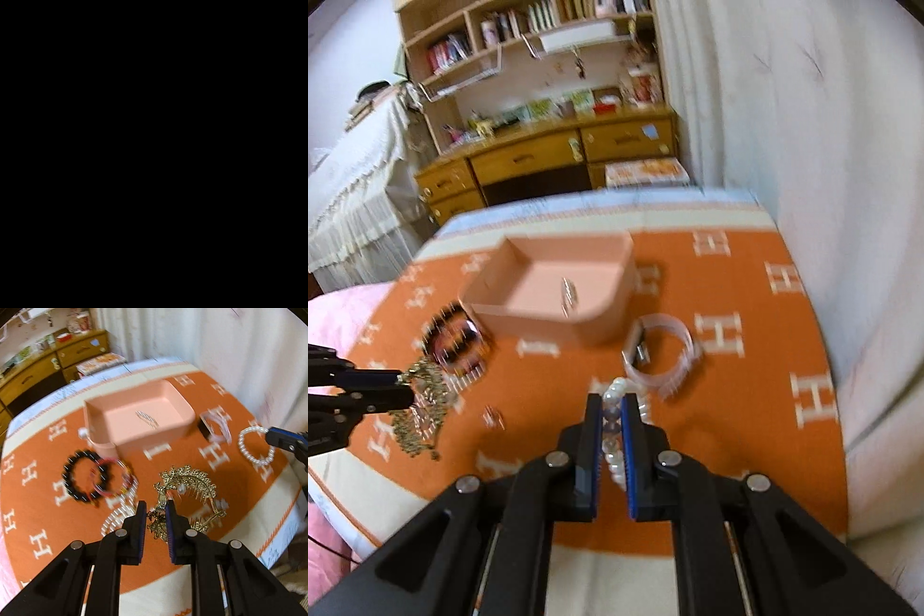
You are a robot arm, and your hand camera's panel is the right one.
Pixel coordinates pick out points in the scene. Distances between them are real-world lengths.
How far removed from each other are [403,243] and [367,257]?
15.25 inches

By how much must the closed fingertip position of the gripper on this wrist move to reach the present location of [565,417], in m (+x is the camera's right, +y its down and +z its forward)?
(-0.041, 0.047, 0.100)

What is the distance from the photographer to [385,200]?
3.369ft

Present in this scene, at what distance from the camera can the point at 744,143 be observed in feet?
1.487

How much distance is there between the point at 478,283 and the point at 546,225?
187 millimetres

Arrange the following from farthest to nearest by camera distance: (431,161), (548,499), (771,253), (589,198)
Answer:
(431,161) > (589,198) > (771,253) > (548,499)

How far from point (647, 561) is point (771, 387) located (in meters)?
0.169

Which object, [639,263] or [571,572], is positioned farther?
[639,263]

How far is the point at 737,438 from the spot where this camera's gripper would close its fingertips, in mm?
126

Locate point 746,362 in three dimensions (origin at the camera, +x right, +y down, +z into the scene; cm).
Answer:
(11.6, 4.7, 23.6)

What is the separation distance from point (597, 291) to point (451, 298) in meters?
0.222

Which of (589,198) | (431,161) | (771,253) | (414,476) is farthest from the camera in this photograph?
(431,161)

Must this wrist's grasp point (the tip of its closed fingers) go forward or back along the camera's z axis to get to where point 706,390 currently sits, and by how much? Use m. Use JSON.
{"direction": "forward", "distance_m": 0.098}

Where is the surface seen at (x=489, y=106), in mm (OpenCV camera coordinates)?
(-707, -1173, 1253)

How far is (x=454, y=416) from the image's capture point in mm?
239

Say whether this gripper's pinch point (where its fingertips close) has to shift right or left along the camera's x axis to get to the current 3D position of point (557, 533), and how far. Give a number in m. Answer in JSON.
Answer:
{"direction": "left", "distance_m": 0.041}

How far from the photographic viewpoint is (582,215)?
46.8 cm

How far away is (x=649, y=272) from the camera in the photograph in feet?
1.109

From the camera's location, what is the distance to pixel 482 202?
1.173 m

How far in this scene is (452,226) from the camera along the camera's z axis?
569 mm

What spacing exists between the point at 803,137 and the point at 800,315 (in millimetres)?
196

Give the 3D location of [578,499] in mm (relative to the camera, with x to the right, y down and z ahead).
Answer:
(-10, 51, 66)

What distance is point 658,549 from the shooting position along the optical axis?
143 mm

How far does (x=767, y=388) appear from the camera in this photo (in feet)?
0.704

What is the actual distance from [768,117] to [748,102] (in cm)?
5.0

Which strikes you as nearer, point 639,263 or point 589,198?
point 639,263
